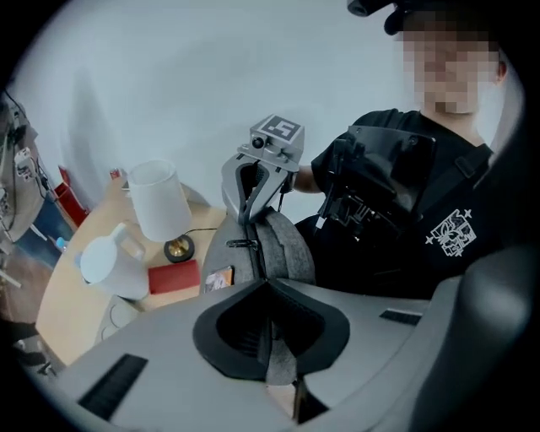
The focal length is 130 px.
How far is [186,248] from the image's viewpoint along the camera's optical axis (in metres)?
0.48

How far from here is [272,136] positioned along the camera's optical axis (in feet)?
0.55

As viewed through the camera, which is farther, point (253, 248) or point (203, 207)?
point (203, 207)

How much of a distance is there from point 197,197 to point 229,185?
0.65 m

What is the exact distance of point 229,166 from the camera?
16.4 centimetres

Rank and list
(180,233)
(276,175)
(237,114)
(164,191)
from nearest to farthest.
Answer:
(276,175) → (164,191) → (180,233) → (237,114)

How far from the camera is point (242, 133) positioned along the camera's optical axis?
1.547 ft

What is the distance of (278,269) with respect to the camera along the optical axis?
0.11 metres

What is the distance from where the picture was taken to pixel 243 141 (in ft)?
1.62

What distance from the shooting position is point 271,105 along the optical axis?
1.304ft

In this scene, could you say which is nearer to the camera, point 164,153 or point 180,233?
point 180,233

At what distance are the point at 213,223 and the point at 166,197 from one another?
15.77 inches

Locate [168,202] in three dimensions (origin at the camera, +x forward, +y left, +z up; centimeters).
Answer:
(25.3, 23.7, 2.9)

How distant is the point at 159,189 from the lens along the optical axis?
8.69 inches

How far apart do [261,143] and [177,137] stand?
0.54 meters

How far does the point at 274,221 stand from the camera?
144 mm

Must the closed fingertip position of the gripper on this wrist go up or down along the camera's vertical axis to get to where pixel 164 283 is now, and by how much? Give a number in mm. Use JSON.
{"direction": "down", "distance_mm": 207}

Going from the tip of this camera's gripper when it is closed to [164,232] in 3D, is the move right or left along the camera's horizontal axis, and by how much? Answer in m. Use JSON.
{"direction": "left", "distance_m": 0.283}

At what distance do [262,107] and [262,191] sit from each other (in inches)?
17.98

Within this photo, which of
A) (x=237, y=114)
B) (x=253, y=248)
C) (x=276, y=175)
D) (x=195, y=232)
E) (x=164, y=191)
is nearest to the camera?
(x=253, y=248)

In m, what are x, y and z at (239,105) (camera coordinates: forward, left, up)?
(0.388, 0.113, 0.418)

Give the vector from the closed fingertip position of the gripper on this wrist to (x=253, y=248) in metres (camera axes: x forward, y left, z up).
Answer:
(0.023, 0.024, 0.018)

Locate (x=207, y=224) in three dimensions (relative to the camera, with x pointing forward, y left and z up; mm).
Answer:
(620, 320, -46)

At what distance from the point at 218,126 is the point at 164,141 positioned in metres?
0.28

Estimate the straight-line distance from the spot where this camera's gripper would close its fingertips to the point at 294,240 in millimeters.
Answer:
35

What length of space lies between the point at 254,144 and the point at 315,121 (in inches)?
17.61

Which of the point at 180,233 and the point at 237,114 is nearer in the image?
the point at 180,233
